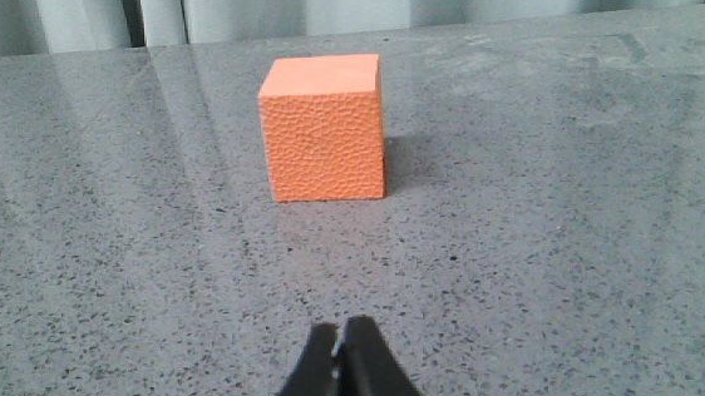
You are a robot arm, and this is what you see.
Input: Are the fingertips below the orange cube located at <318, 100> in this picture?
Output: yes
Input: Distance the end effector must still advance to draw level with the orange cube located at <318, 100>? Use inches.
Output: 7.8
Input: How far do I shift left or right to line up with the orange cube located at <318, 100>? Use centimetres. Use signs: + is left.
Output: 1.5
